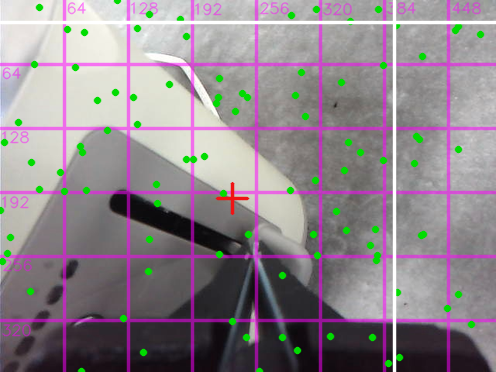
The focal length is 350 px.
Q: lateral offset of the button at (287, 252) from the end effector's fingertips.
right 1.3 cm

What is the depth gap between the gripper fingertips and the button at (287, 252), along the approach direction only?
2.1 cm

